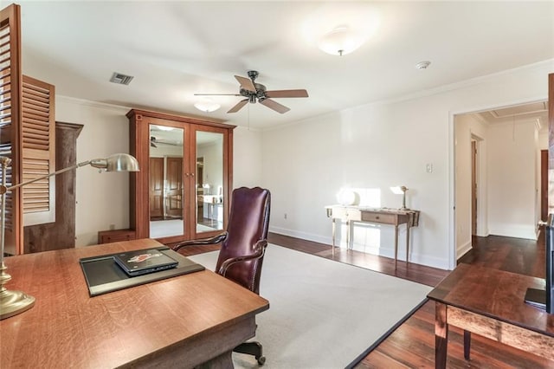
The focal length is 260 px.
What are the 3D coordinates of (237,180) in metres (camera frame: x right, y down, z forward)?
(-0.92, -0.09, 6.09)

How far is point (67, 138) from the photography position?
3148 millimetres

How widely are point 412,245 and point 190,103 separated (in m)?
4.15

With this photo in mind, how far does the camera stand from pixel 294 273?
3.32m

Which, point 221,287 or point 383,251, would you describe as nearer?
point 221,287

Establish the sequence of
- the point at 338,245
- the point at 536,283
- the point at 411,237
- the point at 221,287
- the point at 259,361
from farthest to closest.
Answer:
the point at 338,245, the point at 411,237, the point at 259,361, the point at 536,283, the point at 221,287

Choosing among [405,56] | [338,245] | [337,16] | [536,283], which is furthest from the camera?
[338,245]

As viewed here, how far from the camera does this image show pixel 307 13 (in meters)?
1.95

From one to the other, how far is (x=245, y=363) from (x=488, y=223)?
6.37 meters

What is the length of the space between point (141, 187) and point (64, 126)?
140cm

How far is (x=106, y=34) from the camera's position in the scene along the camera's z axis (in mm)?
2252

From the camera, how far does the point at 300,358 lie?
67.7 inches

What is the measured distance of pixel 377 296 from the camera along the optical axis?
8.68 ft

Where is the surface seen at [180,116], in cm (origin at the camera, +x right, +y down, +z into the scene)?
(-174, -122, 468)

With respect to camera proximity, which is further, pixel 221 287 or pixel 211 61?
pixel 211 61

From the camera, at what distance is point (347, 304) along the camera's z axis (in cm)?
248

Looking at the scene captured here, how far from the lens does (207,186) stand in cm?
510

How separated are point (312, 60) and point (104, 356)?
2.80 metres

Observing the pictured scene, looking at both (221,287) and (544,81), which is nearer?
(221,287)

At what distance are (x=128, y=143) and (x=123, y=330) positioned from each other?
455 centimetres

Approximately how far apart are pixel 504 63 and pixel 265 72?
2.60 metres

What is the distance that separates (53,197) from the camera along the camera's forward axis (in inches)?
80.0

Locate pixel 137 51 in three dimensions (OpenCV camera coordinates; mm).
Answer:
(-1373, -1305, 2555)
